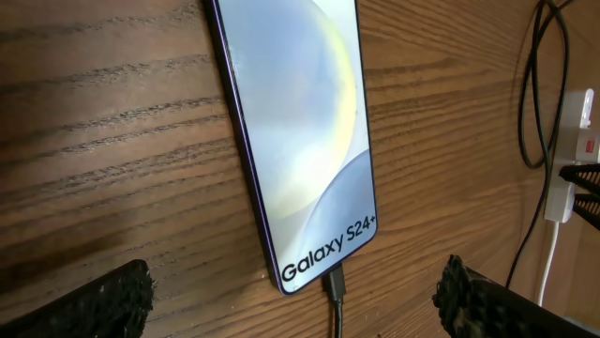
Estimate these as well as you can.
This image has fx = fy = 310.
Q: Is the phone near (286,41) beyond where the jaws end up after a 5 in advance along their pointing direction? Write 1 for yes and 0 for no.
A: 0
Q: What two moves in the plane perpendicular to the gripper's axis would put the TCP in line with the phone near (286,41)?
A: left 0.2 in, then up 2.5 in
